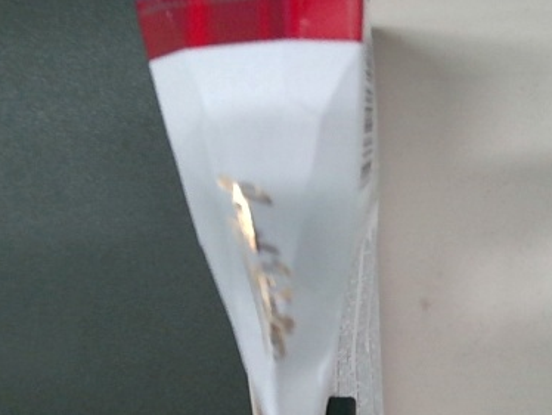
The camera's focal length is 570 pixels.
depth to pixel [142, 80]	0.22 meters
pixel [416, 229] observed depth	0.21 meters
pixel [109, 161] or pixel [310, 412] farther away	Pixel [109, 161]
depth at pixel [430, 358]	0.21 meters
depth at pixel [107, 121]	0.22 meters
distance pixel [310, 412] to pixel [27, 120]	0.17 meters
